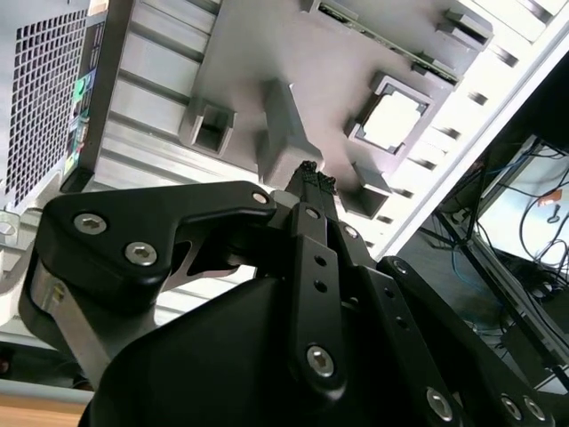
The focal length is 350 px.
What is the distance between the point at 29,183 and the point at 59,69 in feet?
0.243

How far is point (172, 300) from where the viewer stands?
1.509ft

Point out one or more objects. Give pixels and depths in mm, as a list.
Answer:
- cpu (391, 120): 322 mm

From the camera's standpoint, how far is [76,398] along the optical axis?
850mm

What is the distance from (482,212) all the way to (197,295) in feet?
4.113

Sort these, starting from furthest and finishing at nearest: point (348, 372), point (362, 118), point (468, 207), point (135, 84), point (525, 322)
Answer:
point (468, 207), point (525, 322), point (362, 118), point (135, 84), point (348, 372)

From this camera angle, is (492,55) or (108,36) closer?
(108,36)

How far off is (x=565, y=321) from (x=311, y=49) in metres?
2.155

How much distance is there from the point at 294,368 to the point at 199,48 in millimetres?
290

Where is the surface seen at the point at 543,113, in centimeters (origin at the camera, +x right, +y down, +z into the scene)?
(77.0, -29.1, 103.1)

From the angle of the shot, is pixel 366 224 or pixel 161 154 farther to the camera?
pixel 366 224

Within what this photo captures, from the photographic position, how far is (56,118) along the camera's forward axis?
0.230m

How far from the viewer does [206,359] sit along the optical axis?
0.202 ft

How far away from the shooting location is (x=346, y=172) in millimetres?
368

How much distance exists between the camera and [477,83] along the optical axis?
13.06 inches

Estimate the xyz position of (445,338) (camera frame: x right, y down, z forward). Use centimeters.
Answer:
(4.4, 3.4, 9.5)

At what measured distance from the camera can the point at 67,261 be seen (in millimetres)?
71

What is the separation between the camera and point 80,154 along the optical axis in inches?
12.25
